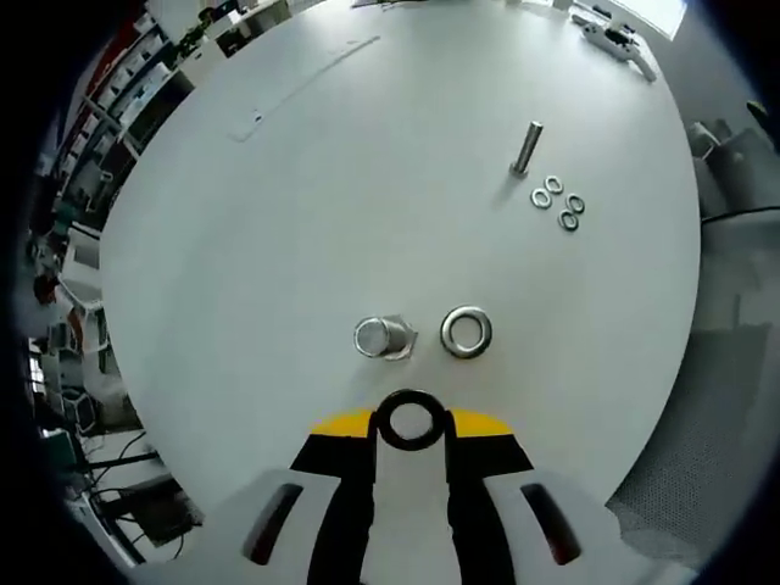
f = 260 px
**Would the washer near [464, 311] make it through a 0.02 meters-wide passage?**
nope

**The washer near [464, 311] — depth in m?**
0.175 meters

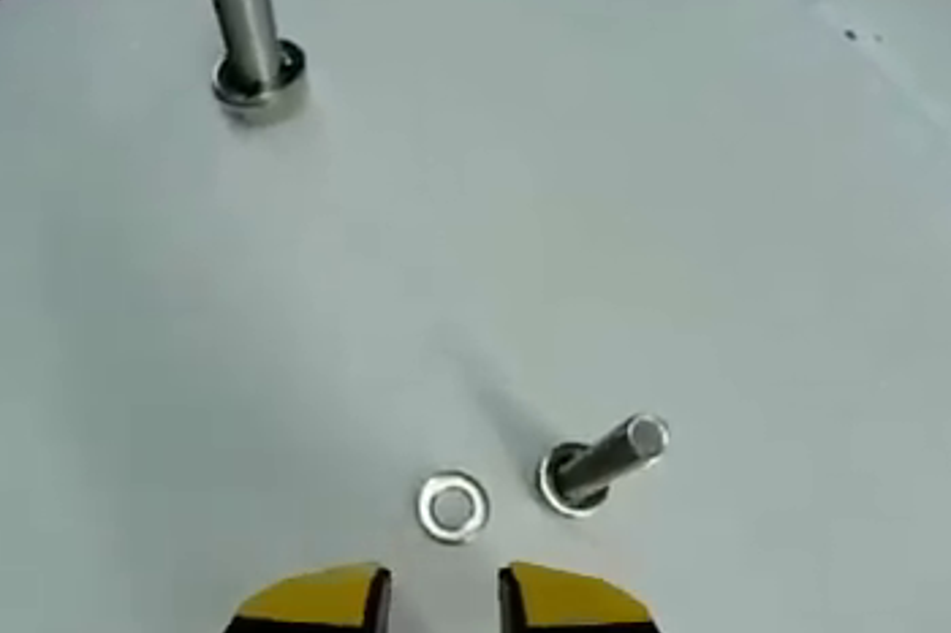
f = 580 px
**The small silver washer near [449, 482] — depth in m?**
0.150 meters

